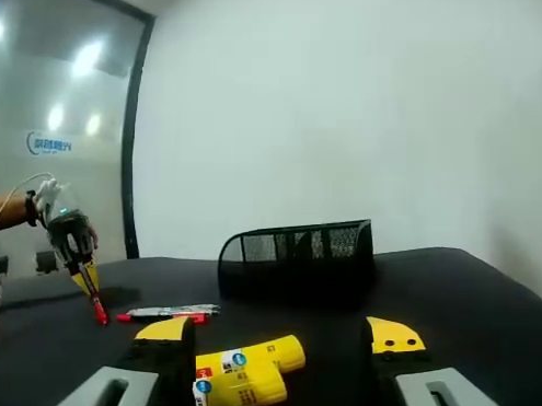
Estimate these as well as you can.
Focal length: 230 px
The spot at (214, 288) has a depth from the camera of 16.2 inches.
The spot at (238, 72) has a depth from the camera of 28.4 inches.
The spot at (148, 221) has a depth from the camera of 36.5 inches.
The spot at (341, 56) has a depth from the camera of 22.2 inches.
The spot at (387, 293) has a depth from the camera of 10.6 inches.
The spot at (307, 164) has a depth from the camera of 24.1 inches.
